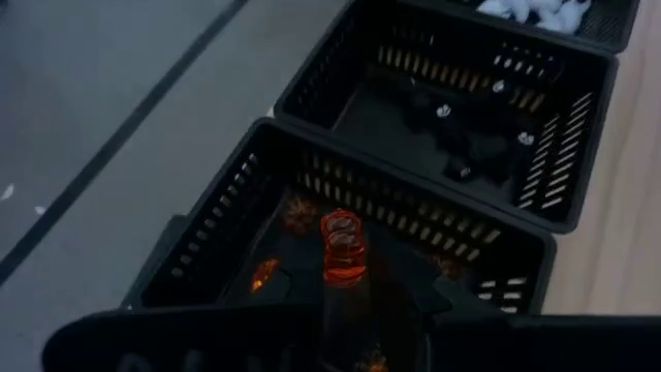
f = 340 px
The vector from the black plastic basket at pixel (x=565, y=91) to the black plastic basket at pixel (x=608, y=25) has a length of 44 millimetres.
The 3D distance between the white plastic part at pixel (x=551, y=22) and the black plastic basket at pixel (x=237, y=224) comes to 256 millimetres.
